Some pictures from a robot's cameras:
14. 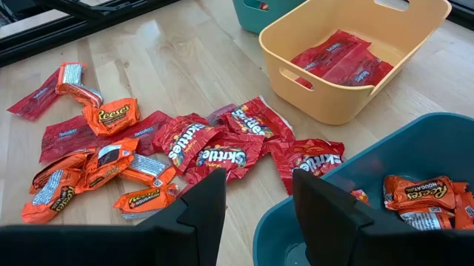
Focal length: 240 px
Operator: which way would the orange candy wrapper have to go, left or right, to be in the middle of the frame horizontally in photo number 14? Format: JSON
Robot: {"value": "right"}
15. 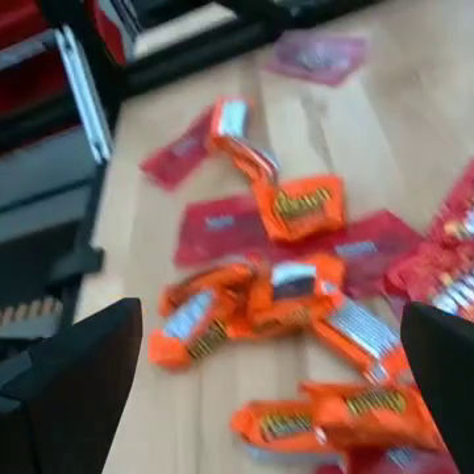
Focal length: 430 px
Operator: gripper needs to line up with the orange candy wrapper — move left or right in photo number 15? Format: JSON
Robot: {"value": "right"}
